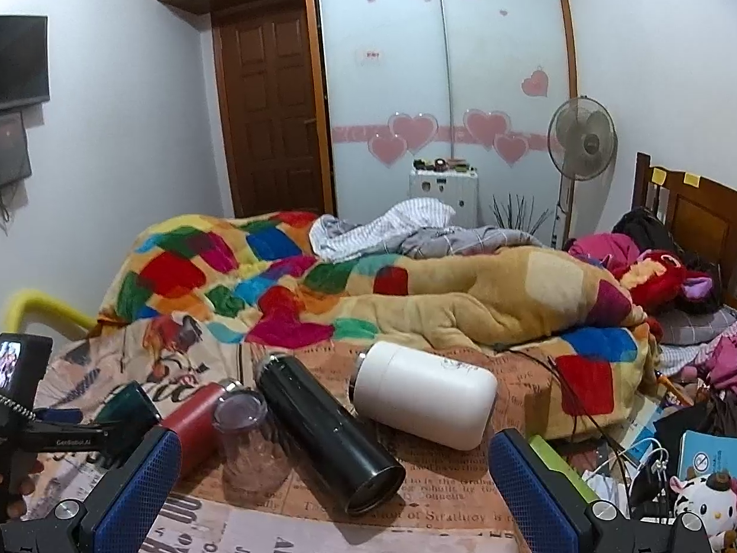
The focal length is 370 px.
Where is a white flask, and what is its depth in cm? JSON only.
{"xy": [439, 399], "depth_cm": 31.6}
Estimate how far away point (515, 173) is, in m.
1.82
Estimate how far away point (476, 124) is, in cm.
173.0
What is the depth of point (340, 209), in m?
2.16
